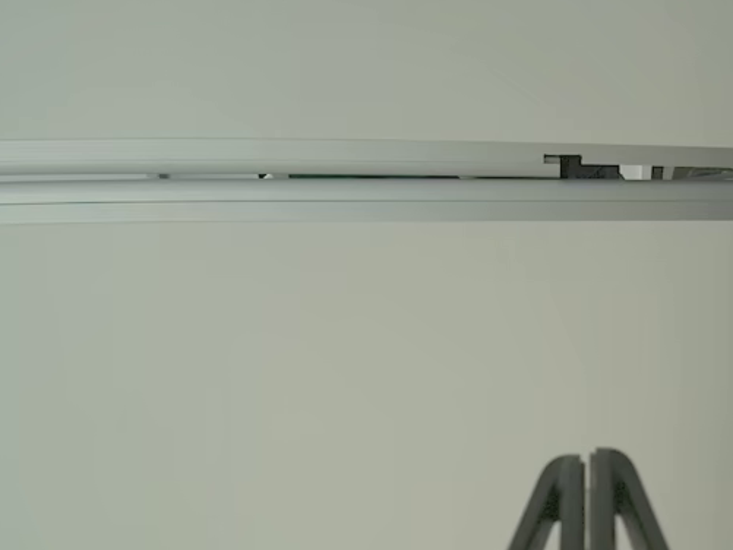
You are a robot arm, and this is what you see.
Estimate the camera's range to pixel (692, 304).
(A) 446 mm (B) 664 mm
(B)
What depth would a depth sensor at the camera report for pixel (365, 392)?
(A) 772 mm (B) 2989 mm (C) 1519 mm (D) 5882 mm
(A)
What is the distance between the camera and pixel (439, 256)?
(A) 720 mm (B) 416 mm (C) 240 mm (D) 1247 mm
(A)
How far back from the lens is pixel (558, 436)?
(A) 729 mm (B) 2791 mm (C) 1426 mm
(A)
